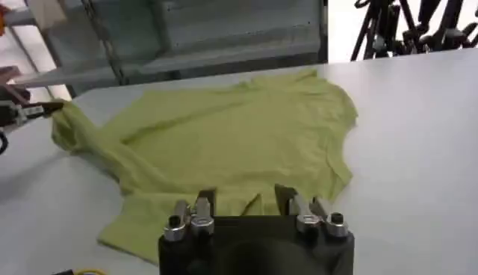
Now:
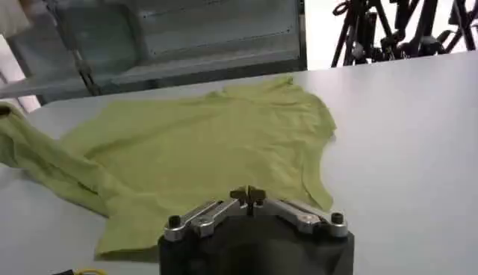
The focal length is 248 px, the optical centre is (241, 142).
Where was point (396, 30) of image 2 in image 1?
[419, 23]
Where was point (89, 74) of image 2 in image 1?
[118, 64]
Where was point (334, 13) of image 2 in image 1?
[356, 5]
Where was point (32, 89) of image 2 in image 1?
[64, 78]
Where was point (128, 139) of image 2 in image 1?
[167, 123]
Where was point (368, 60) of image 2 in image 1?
[389, 53]
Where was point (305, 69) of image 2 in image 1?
[325, 60]
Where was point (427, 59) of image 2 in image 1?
[450, 54]
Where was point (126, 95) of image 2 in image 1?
[158, 84]
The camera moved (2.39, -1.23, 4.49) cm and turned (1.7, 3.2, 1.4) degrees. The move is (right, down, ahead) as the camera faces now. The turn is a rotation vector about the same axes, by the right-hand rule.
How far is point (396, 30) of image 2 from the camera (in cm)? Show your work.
Same point in image 1: (419, 23)
Lens distortion: small
Without the rotation = (419, 23) rotated by (-1.7, -3.2, -1.4) degrees = (394, 32)
Parallax in x = 394 - 396 = -2 px, too small to triangulate
Depth ≈ 100.1 cm
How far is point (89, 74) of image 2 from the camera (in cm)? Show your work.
Same point in image 1: (118, 64)
Lens distortion: small
Without the rotation = (118, 64) rotated by (-1.7, -3.2, -1.4) degrees = (100, 73)
Parallax in x = 100 - 89 = 11 px
Pixels from centre = 100 - 241 = -141 px
Depth = (focal length × move right - pixels from centre × move ahead) / parallax = (248 × 2.39 - (-141) × 4.49) / 11 = (592.72 - (-633.09)) / 11 = 1225.81 / 11 = 111.4 cm
